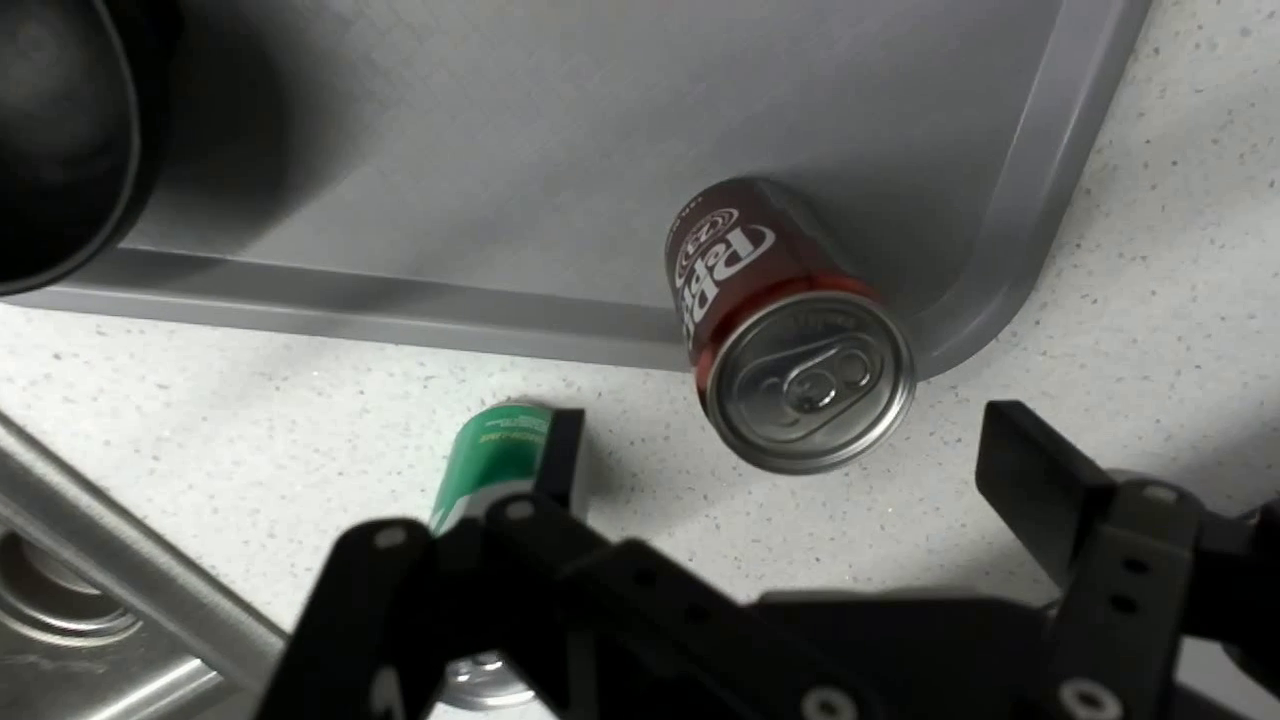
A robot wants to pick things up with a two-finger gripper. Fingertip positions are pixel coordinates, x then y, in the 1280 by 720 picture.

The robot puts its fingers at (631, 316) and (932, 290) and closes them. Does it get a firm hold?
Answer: Yes

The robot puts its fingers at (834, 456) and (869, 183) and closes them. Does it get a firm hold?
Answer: Yes

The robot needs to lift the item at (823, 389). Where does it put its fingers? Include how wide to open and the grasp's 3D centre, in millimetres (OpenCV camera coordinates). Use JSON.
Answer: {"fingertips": [[665, 392], [906, 269]], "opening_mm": 77, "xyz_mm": [39, -5, 212]}

